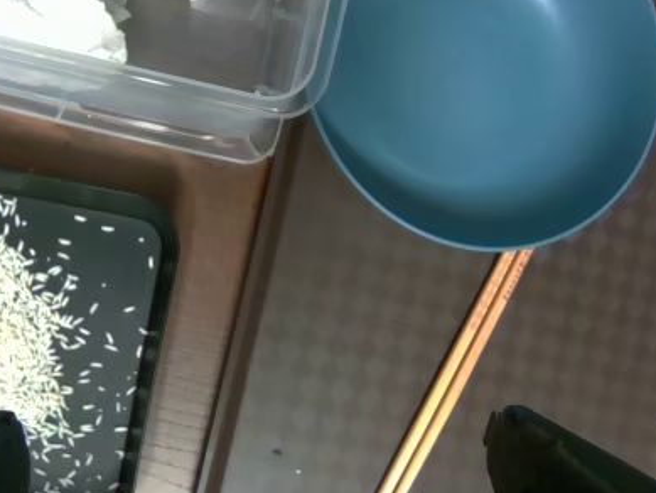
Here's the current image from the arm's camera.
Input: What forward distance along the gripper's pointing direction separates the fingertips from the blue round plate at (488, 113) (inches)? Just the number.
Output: 10.4
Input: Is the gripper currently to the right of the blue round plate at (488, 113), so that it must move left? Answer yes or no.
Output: No
